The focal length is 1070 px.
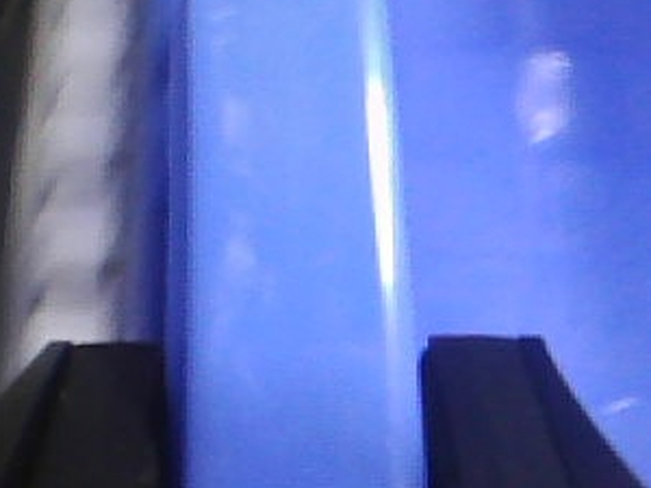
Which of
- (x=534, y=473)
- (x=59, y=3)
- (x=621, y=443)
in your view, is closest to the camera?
(x=534, y=473)

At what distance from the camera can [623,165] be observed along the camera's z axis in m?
0.307

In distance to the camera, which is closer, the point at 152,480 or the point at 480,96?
the point at 152,480

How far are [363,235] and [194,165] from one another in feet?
0.057

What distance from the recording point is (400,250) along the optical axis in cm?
9.9

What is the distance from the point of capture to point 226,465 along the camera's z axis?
93 millimetres

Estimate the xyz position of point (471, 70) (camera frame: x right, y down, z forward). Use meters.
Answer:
(0.042, -0.050, 0.306)

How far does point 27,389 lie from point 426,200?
8.09 inches

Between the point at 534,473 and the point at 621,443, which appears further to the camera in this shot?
the point at 621,443

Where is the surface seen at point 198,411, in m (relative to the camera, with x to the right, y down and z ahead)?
(-0.011, 0.014, 0.094)

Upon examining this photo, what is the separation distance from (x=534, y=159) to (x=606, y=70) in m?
0.037

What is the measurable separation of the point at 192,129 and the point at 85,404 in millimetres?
27

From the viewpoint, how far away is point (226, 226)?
98 millimetres

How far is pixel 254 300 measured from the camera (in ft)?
0.316

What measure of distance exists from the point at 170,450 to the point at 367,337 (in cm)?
1.9

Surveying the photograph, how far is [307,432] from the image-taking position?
94 millimetres

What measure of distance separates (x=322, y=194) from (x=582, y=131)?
0.222m

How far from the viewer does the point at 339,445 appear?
0.308 feet

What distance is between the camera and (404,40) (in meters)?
0.306

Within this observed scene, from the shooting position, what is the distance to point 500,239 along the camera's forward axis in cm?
29.4

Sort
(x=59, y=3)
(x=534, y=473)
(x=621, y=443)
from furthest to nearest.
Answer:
(x=59, y=3) > (x=621, y=443) > (x=534, y=473)

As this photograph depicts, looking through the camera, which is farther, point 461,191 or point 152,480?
point 461,191

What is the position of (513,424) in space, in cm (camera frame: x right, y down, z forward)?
(1.6, 1.5, 9.4)
